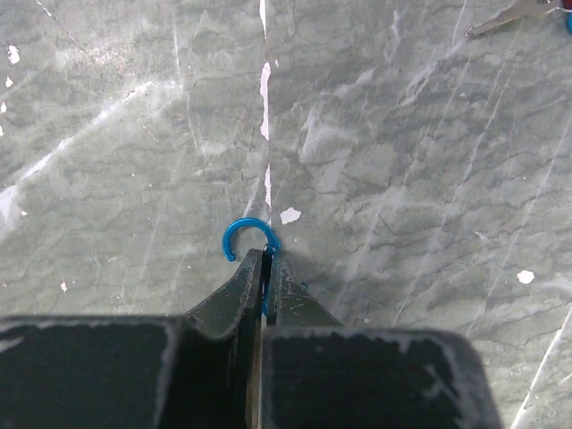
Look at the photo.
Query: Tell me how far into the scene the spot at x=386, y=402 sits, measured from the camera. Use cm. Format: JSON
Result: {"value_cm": 3.0}
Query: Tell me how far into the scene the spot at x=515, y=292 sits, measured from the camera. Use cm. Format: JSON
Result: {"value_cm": 16.0}
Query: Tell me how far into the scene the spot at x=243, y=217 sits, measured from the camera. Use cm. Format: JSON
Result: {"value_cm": 15.2}
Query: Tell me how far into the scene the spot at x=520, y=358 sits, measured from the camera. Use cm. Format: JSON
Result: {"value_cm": 16.5}
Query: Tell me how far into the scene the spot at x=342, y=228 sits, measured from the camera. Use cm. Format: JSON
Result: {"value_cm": 15.3}
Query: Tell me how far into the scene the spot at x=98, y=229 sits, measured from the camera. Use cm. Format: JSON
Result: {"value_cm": 15.1}
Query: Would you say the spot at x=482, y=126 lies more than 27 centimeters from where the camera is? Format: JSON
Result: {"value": false}
